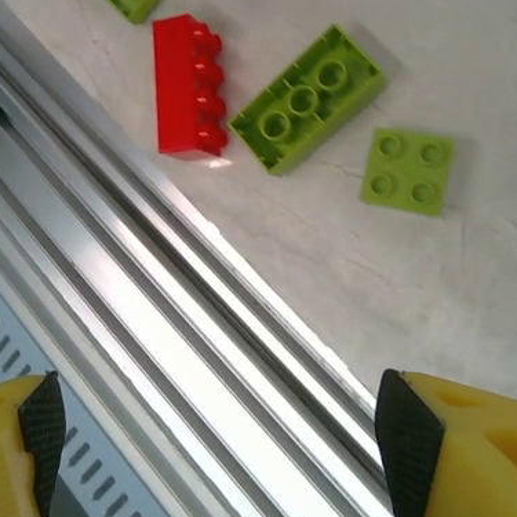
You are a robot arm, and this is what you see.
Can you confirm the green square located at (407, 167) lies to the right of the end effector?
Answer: Yes.
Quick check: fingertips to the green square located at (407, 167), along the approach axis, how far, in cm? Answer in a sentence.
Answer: The green square located at (407, 167) lies ahead of the gripper tips, along the gripper axis, by 13.3 cm.
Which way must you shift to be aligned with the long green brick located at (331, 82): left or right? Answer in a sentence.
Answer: Horizontally, the long green brick located at (331, 82) is offset from the gripper to the right.
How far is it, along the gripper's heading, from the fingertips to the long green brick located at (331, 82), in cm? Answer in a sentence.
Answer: Only counting the approach direction, the long green brick located at (331, 82) is forward of the fingertip plane by 16.7 cm.
